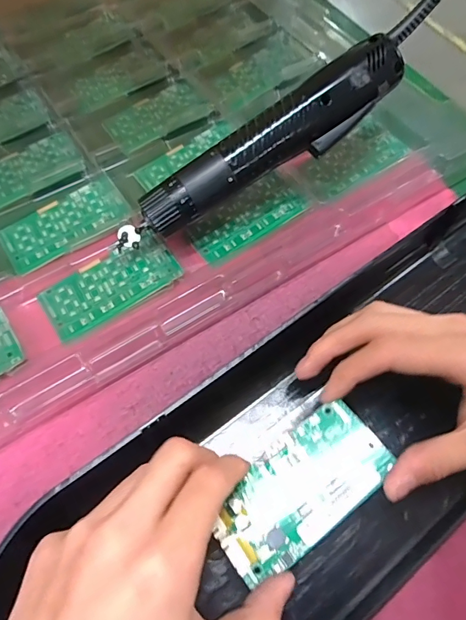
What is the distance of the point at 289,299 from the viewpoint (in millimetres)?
311

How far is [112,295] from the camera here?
30.4cm

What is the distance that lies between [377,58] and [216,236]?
15.7 cm

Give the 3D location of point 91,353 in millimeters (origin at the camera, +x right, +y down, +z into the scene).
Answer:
(-92, 28, 287)

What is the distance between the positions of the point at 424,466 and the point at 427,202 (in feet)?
0.725

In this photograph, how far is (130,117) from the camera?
39.5 centimetres

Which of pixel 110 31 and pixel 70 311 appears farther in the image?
pixel 110 31

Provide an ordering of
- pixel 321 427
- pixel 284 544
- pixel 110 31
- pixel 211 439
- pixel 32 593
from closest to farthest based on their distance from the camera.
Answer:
pixel 32 593 → pixel 284 544 → pixel 321 427 → pixel 211 439 → pixel 110 31

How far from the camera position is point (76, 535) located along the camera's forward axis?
0.585 feet

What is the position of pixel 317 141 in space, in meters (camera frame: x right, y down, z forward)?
(0.056, -0.112, 0.292)

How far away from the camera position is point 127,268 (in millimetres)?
313

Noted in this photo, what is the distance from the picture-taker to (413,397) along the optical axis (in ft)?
0.913

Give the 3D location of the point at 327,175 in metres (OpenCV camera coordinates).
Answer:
(0.078, -0.111, 0.364)

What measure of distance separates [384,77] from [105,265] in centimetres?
22.6

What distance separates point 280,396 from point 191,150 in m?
0.222

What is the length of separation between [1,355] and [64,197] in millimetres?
136

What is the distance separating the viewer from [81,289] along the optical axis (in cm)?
30.8

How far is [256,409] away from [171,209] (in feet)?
0.455

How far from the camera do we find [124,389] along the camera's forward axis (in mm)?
281

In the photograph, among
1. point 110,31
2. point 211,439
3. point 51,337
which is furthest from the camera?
point 110,31

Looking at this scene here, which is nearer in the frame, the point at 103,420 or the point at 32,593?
the point at 32,593

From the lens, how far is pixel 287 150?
0.290 m

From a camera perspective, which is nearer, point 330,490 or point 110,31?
point 330,490
